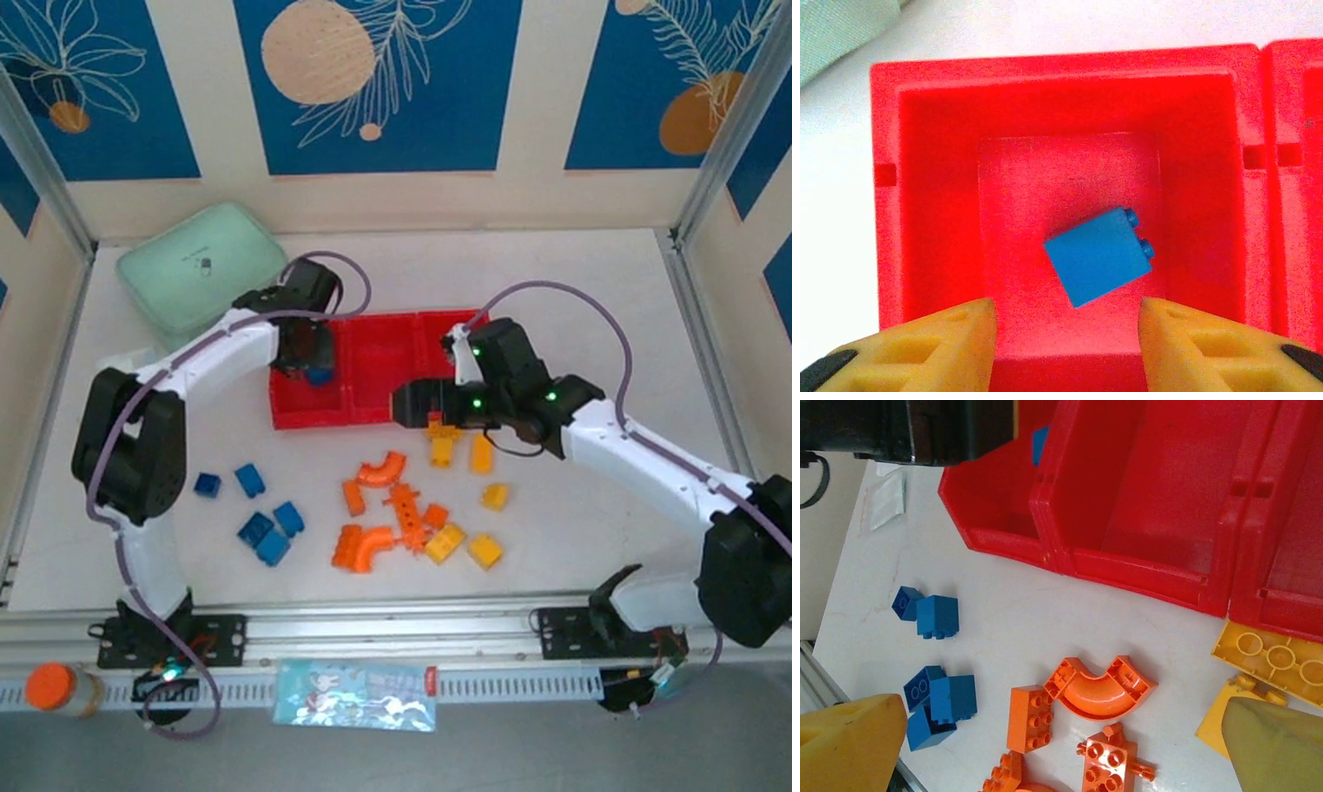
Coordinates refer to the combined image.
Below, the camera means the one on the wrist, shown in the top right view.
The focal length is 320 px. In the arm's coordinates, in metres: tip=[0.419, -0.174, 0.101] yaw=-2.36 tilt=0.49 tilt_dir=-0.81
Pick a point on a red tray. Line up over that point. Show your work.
Red tray: pixel (1046, 69)
Spot straight below the gripper: (1066, 281)
Gap right in the image ≈ -0.005 m
Gap up in the image ≈ 0.074 m
Image right, in the arm's axes = (cos(yaw), sin(yaw)) = (cos(-2.36), sin(-2.36)) = (-0.710, -0.704)
Image up, in the arm's axes = (-sin(yaw), cos(yaw)) = (0.704, -0.710)
Move = gap right × image right + gap up × image up = -0.005 × (-0.710, -0.704) + 0.074 × (0.704, -0.710) = (0.056, -0.049) m
Target = tip + move = (0.419, -0.174) + (0.056, -0.049) = (0.475, -0.223) m
Distance to move = √(0.056² + (-0.049)²) = 0.074 m
Already lined up (within 0.02 m)? 0.074 ≥ 0.02, so no
